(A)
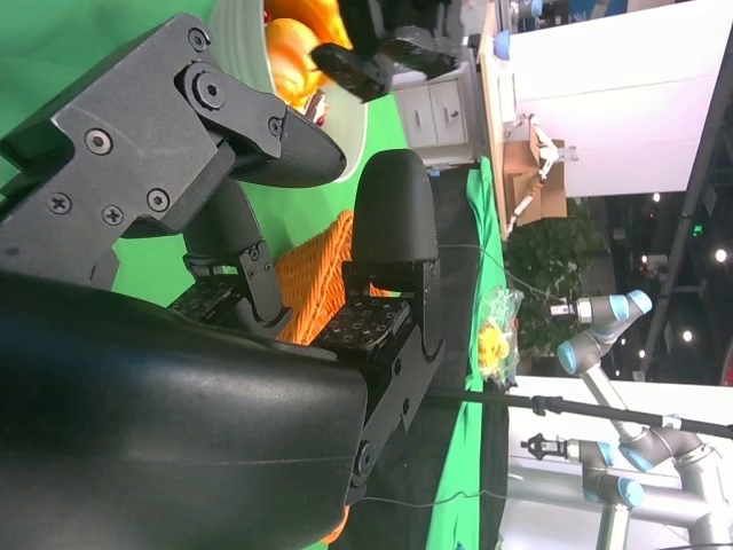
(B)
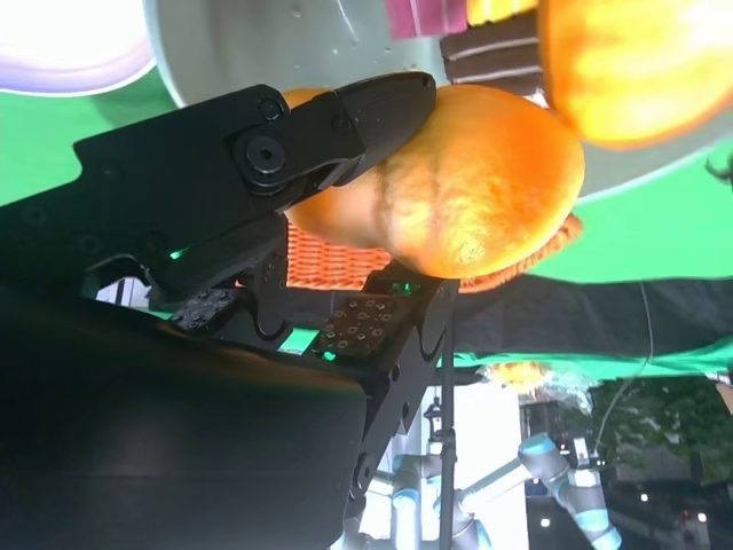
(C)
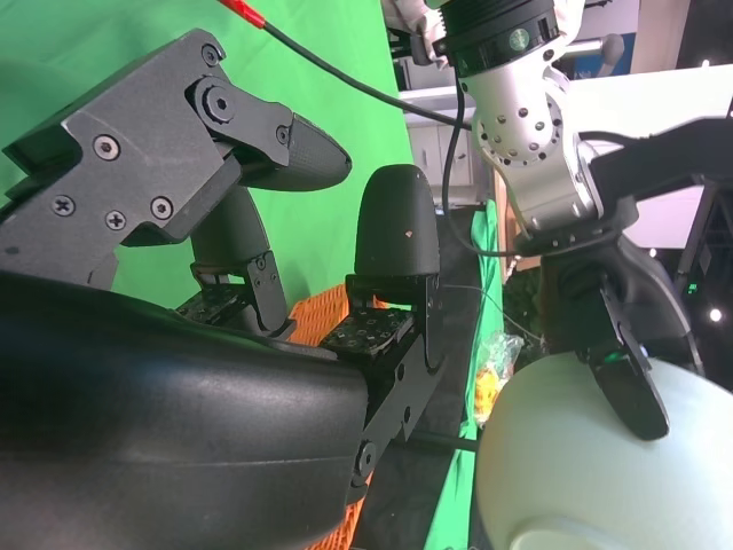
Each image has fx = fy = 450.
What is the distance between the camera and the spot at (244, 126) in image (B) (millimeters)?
The depth is 79 millimeters.
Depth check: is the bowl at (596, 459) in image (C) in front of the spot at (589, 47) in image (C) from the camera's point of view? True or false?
True
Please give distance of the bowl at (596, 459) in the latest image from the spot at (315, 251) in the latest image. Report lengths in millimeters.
Just about 384 millimeters.
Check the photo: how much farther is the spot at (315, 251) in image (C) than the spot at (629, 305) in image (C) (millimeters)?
266 millimeters.
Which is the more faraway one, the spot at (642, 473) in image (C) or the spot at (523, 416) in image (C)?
the spot at (523, 416) in image (C)
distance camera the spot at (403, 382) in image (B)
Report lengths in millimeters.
The depth is 104 millimeters.
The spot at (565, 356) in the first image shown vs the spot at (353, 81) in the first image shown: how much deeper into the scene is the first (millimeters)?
Looks like 1300 millimeters.
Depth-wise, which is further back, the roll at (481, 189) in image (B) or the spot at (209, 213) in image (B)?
That's the roll at (481, 189) in image (B).
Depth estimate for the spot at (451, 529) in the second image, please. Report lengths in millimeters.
About 815 millimeters from the camera.
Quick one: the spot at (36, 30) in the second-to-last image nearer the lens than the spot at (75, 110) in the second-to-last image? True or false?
True
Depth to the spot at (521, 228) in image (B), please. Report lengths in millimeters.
103 millimeters from the camera.
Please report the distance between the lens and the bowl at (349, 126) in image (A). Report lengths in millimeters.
457 millimeters.
